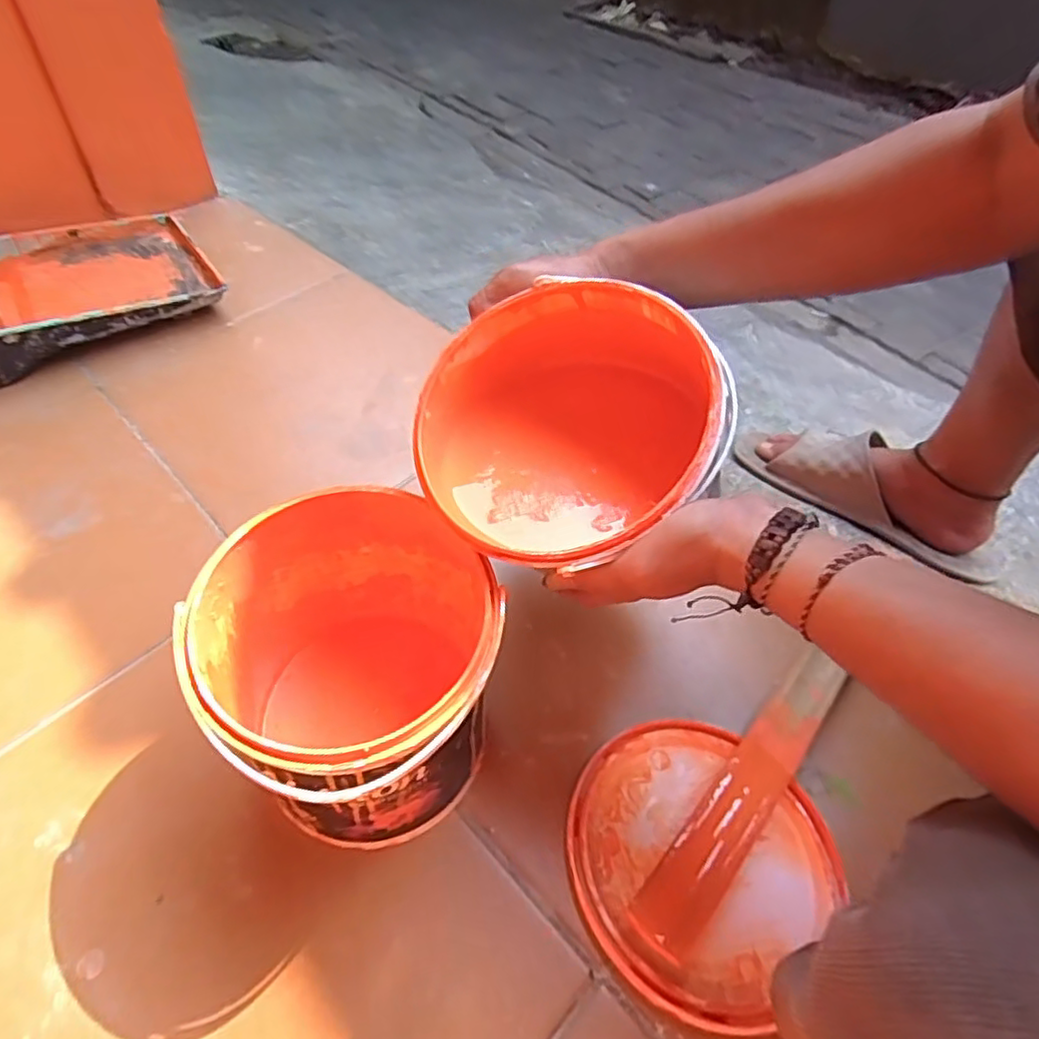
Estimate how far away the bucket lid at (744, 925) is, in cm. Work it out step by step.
Edge pixels: (705, 724), (705, 1033)
True size ≈ 20.6 cm
Apparent size = 1033 - 724 = 309 px
Focal length ≈ 630 px
Depth = focal length · true size / apparent size = 630 · 20.6 / 309 = 42.0 cm
